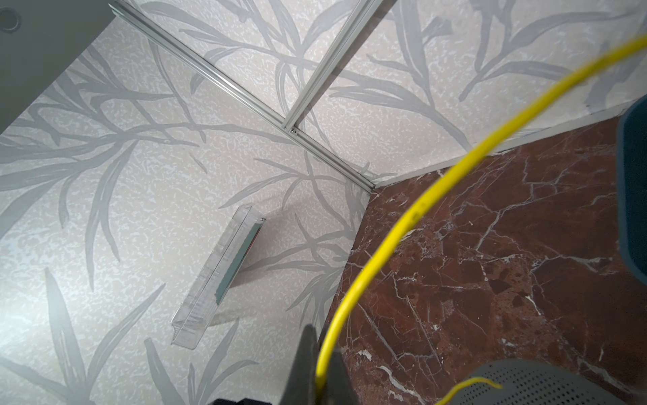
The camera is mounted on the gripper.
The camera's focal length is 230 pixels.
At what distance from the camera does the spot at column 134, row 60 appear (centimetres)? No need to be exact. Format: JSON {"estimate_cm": 65}
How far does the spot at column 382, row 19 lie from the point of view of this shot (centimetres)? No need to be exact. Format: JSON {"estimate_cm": 41}
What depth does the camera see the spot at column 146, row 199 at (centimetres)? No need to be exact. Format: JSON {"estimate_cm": 63}
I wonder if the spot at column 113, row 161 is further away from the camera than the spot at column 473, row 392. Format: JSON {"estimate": true}
